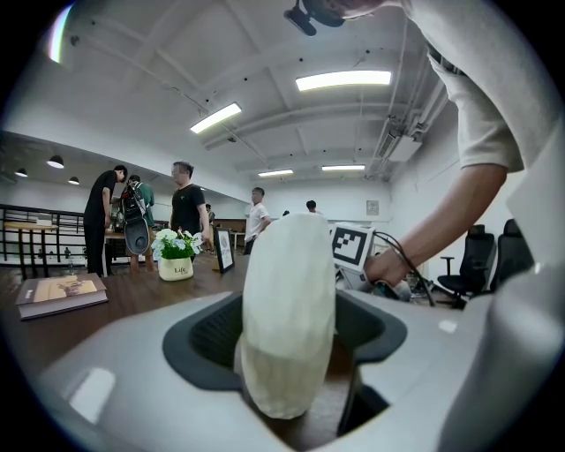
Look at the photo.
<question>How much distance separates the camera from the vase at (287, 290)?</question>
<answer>6 cm</answer>
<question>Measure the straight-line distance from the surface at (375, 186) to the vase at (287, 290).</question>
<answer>559 cm</answer>
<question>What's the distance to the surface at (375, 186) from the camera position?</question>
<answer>428 cm</answer>
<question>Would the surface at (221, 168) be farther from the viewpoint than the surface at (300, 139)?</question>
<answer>yes</answer>
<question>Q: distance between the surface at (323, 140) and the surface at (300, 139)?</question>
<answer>63 cm</answer>
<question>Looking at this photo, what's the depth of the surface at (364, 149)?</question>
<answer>323 cm</answer>
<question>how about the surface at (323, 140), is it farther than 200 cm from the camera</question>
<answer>yes</answer>
